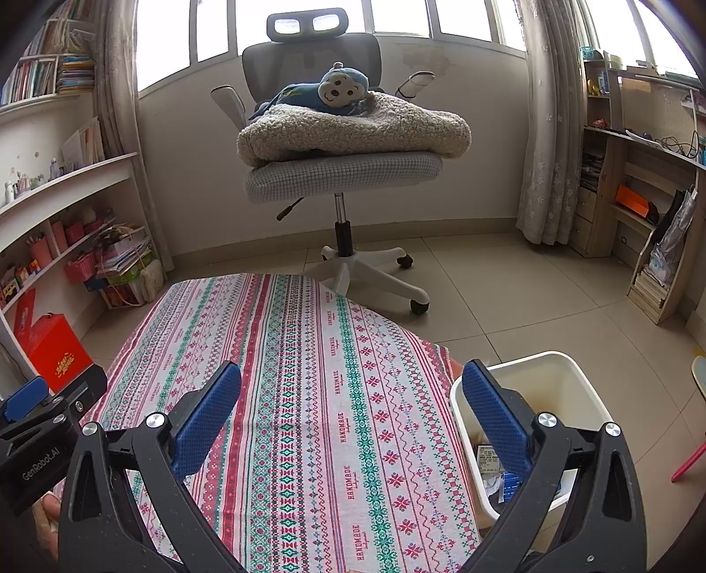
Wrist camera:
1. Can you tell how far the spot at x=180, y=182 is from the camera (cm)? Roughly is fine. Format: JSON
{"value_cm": 111}
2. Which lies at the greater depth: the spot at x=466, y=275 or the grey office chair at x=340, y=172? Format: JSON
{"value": "spot at x=466, y=275"}
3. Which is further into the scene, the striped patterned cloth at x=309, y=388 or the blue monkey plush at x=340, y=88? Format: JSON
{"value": "blue monkey plush"}
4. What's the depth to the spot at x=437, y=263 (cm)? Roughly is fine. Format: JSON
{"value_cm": 115}
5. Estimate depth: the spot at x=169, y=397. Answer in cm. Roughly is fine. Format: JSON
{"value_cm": 33}
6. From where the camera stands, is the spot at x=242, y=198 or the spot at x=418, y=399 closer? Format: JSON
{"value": "spot at x=418, y=399"}
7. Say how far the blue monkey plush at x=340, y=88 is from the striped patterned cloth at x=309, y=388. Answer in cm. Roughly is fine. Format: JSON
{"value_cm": 60}
